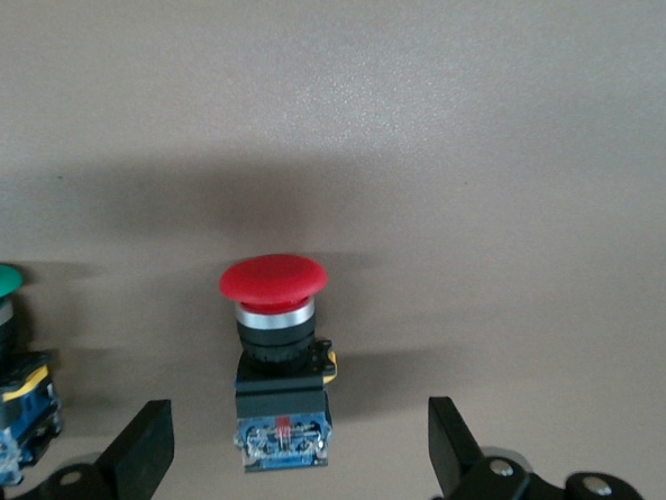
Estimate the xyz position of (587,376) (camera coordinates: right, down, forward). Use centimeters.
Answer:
(11.7, 5.8, 19.9)

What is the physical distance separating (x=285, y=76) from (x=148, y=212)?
0.073m

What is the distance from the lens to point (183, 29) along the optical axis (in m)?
0.153

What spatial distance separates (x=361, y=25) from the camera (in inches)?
6.18

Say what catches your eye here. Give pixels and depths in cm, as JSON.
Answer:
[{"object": "red button", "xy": [274, 354], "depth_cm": 15.7}]

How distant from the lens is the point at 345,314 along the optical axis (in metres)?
0.184

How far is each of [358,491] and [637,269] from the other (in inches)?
6.34

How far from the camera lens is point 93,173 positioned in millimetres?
162

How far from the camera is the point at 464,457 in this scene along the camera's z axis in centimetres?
11.4

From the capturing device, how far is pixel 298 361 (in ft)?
0.528

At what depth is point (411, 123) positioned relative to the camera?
0.167 metres

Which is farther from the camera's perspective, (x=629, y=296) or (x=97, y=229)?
(x=629, y=296)

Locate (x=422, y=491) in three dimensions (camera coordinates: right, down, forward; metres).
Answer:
(0.043, 0.116, 0.207)

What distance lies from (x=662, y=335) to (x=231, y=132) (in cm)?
20.8

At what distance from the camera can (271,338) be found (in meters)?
0.155

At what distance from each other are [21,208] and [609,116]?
231 millimetres

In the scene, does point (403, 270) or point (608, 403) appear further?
point (608, 403)
